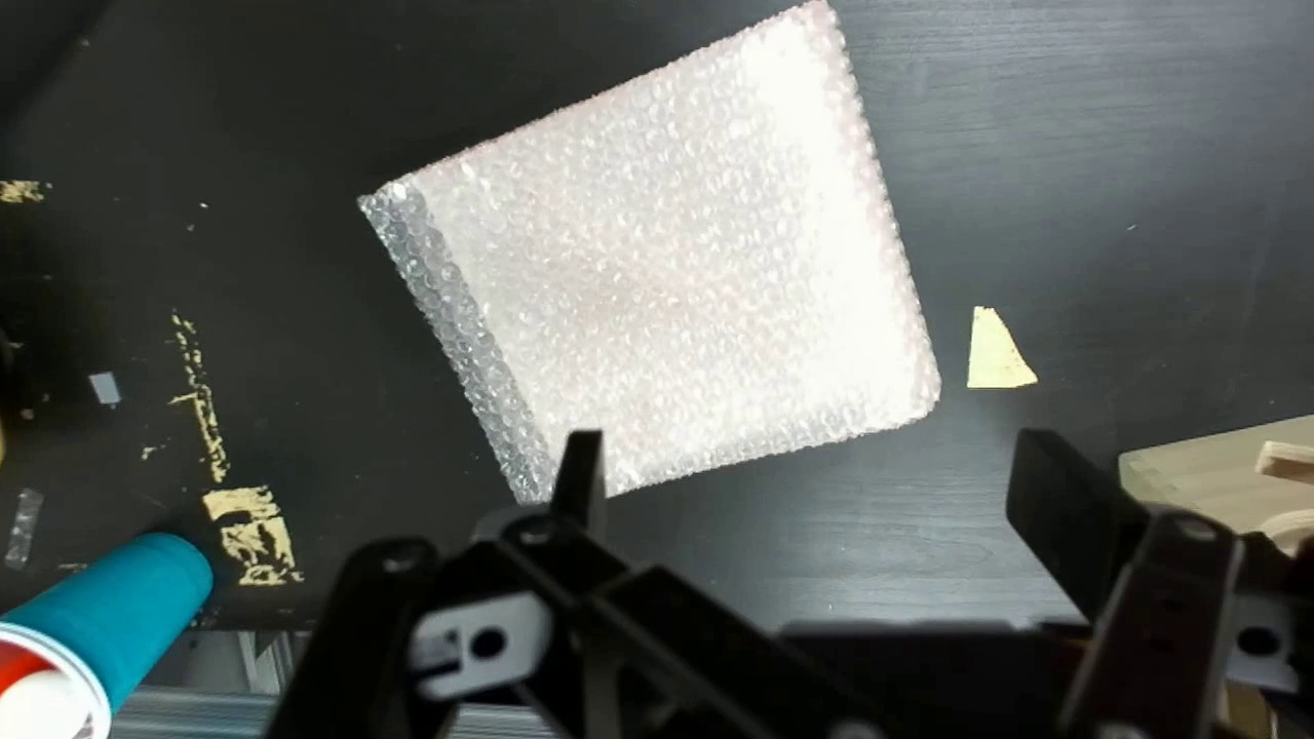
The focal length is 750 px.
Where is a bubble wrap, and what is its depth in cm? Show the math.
Pixel: (645, 249)
Edges: (463, 382), (887, 199)
Apparent size = sqrt((887 - 463)^2 + (382 - 199)^2) = 462 px
Real size: about 26.5 cm
Distance = focal length * real size / apparent size = 750 * 26.5 / 462 = 43.0 cm
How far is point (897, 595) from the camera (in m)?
0.50
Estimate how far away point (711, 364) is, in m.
0.43
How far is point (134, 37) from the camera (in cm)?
40.5
